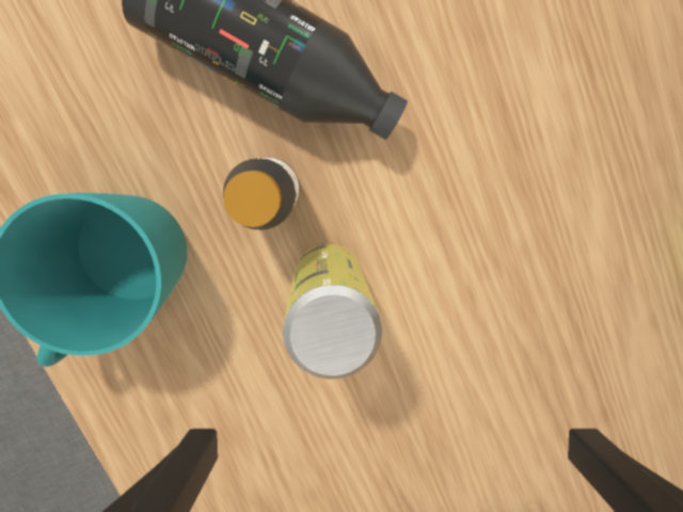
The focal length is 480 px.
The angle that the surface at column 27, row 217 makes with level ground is 87 degrees.
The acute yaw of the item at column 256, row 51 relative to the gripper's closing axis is 29 degrees.
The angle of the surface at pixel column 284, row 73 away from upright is 66 degrees.
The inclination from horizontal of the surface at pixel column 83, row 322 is 85 degrees.
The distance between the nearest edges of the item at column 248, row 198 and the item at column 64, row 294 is 4.7 centimetres.
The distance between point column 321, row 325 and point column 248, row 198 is 7.9 centimetres.
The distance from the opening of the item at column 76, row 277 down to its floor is 8.6 centimetres.
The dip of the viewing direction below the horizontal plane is 78 degrees.
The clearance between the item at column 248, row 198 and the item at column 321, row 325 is 3.3 centimetres.
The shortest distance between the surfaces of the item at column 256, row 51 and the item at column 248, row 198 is 3.1 centimetres.
